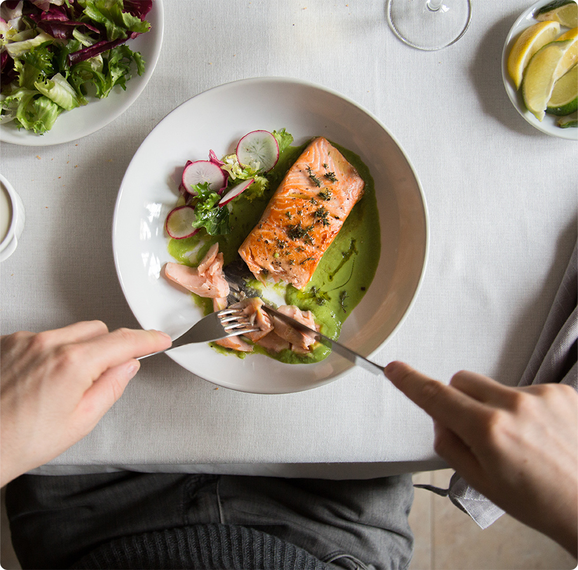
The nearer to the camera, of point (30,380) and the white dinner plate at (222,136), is point (30,380).
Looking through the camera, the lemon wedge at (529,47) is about 522 mm away.
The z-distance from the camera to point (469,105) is 546 mm.
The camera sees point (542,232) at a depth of 550 mm.
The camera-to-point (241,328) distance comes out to 516 mm.
